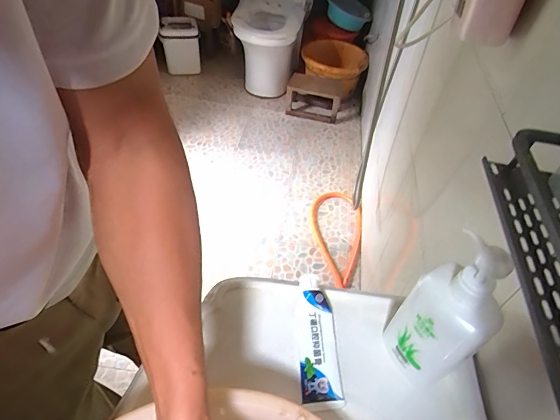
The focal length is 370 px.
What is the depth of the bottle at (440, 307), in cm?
41.4
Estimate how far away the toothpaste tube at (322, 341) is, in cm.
49.1
